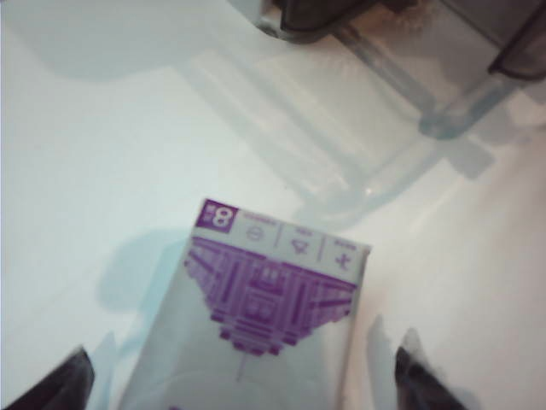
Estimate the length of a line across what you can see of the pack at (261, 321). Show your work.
True size ≈ 5.2 cm
Opposite edges: (161, 304), (353, 337)
Size in the image = √((353 - 161)² + (337 - 304)²) = 195 px
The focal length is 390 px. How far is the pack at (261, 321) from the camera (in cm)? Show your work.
Depth = focal length × true size / size in the image = 390 × 5.2 / 195 = 10.4 cm
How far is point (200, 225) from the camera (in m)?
0.11
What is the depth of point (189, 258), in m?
0.11
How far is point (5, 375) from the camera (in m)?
0.12
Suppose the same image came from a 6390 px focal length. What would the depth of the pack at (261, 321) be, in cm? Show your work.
Depth = focal length × true size / size in the image = 6390 × 5.2 / 195 = 170.4 cm
